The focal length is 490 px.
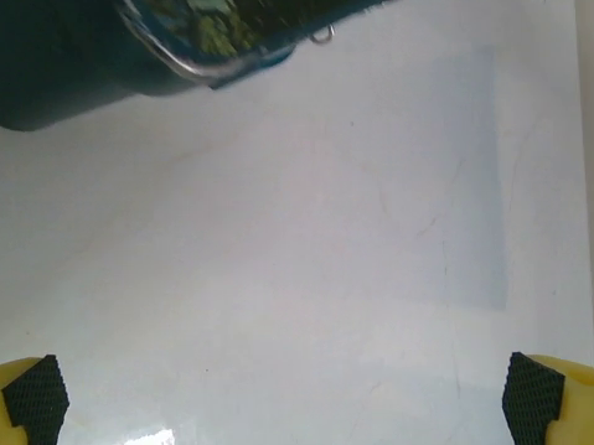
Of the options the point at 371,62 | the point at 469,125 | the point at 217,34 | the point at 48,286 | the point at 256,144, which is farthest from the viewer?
the point at 469,125

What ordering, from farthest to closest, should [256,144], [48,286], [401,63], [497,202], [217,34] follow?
[497,202] → [401,63] → [256,144] → [48,286] → [217,34]

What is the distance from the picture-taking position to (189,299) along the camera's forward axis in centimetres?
16.0

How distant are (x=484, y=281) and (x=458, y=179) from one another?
0.274 ft

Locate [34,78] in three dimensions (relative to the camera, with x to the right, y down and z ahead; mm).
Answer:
(-51, -28, 91)

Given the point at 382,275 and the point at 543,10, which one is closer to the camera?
the point at 382,275

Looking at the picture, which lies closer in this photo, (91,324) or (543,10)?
(91,324)

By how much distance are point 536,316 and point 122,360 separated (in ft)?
1.376

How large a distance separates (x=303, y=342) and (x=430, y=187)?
0.468ft

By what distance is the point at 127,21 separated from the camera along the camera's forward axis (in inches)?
2.59

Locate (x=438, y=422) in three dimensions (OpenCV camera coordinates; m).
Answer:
(0.084, 0.118, 0.298)

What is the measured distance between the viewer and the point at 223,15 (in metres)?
0.076

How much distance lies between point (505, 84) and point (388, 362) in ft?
0.920

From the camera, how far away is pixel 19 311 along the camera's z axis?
4.70 inches

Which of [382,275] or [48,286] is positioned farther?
[382,275]

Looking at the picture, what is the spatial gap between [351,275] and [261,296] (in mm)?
61

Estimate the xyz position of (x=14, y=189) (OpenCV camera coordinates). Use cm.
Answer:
(-7.1, -0.8, 11.9)

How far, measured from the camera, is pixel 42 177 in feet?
0.406

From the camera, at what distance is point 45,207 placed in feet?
0.408

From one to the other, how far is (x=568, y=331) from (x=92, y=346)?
21.71 inches

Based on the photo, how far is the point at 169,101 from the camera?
155mm

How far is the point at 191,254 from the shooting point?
161 millimetres

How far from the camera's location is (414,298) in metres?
0.280
